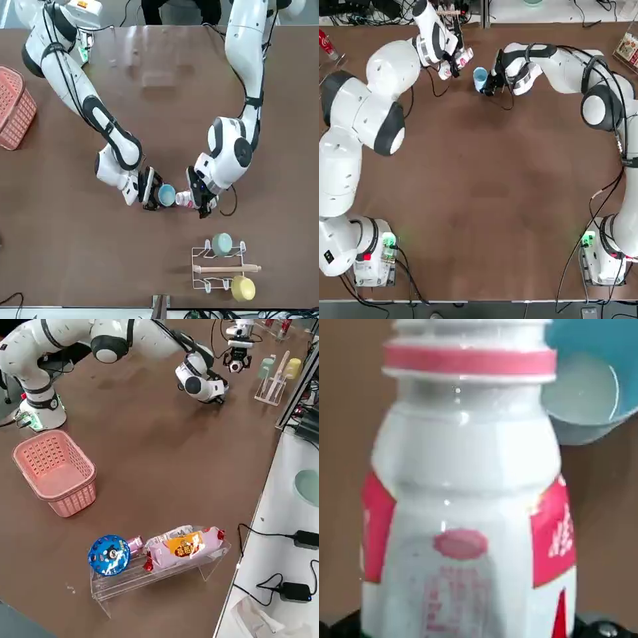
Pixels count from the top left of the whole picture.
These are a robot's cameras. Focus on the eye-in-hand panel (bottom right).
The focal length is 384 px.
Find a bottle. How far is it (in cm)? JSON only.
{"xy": [467, 516], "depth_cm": 7.6}
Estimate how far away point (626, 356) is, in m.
0.216
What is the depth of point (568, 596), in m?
0.097
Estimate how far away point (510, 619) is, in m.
0.082
